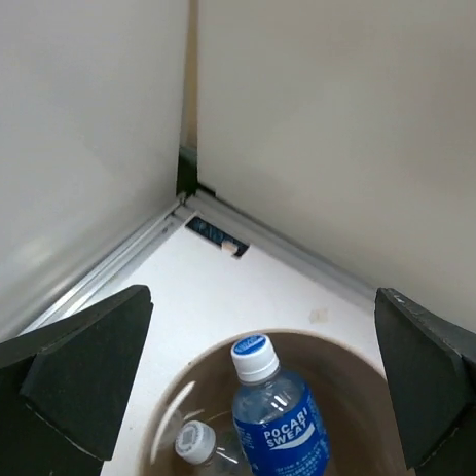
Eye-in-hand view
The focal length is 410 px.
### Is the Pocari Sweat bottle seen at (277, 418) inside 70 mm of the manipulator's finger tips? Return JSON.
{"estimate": false}

